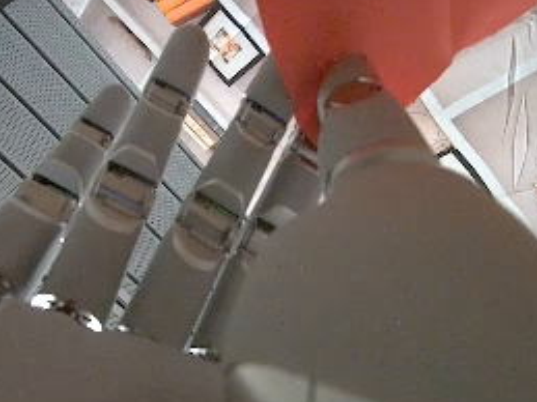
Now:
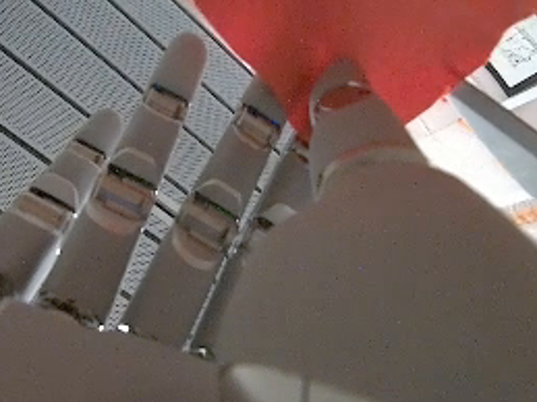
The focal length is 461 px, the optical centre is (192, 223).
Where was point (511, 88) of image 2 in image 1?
hidden
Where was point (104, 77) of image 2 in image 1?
hidden
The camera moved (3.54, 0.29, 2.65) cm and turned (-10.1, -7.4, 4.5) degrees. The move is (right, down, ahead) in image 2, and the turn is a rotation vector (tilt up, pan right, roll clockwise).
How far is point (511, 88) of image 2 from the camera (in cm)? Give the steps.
Match in image 1: hidden, so can't triangulate
Depth by eye ≈ 69.5 cm
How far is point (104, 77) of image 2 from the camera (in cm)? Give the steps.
Match in image 1: hidden, so can't triangulate
Depth by eye ≈ 153.8 cm
